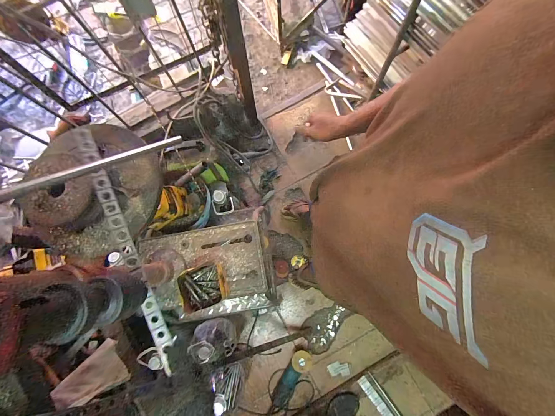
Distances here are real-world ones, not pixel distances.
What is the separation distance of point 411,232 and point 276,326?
1198 mm

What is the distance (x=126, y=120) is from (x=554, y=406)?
1164 mm

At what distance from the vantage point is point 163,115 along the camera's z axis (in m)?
0.955

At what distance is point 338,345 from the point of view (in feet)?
4.024

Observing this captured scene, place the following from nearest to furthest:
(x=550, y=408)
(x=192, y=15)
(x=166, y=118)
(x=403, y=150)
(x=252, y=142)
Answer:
1. (x=550, y=408)
2. (x=403, y=150)
3. (x=192, y=15)
4. (x=166, y=118)
5. (x=252, y=142)

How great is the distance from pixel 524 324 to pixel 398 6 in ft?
3.248

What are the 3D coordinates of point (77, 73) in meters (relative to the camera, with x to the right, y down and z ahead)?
(-0.575, -0.387, 0.781)

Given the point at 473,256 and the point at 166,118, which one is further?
the point at 166,118

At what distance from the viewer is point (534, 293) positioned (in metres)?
0.134

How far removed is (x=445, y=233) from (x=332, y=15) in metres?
2.003

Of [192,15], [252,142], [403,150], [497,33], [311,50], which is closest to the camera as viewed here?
[497,33]

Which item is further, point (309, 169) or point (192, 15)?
point (309, 169)

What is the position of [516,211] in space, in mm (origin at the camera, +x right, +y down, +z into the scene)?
(125, 2, 143)

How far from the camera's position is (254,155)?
3.933 feet

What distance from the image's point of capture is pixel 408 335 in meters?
0.225

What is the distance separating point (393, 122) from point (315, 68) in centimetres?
148.8

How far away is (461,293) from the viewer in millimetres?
164

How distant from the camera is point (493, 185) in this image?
15.3 cm

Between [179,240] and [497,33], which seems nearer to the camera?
[497,33]

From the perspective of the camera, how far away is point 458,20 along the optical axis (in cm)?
78.1

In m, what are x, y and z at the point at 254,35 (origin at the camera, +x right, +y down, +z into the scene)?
(-0.139, -1.050, 1.655)

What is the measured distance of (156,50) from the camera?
2.783 ft

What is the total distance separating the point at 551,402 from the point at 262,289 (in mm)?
748
